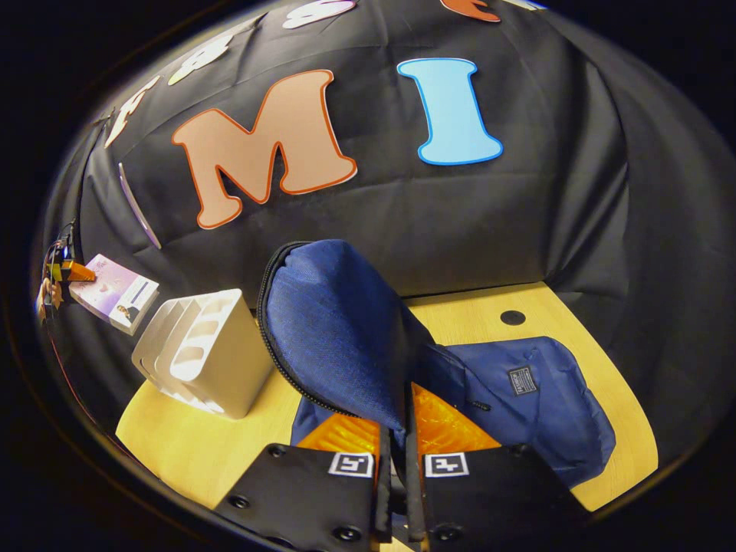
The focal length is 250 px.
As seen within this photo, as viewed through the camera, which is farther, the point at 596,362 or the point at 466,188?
the point at 466,188

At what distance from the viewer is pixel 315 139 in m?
0.377

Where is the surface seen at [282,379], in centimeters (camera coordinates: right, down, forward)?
(-17.7, 22.9, 42.8)

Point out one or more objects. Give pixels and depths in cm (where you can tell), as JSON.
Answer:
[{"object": "wooden table", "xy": [204, 445]}, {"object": "bookshelf", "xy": [207, 357], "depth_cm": 30.9}, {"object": "blue schoolbag", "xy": [525, 406], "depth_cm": 22.1}]

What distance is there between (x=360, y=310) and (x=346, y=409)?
0.059 m

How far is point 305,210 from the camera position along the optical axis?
461 mm

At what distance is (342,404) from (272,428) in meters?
0.339

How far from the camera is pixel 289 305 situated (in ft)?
0.356

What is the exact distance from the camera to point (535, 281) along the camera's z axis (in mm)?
516

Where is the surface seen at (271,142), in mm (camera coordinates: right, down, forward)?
(-192, -281, 373)

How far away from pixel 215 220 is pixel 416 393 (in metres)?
0.549

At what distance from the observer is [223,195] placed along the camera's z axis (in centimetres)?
42.5

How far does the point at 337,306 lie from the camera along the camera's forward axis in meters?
0.117

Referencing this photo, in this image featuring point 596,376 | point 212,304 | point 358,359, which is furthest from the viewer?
point 212,304

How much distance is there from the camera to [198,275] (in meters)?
0.573

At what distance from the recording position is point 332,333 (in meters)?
0.107

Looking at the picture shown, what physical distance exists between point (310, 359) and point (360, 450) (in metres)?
0.048

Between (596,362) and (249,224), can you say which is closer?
(596,362)
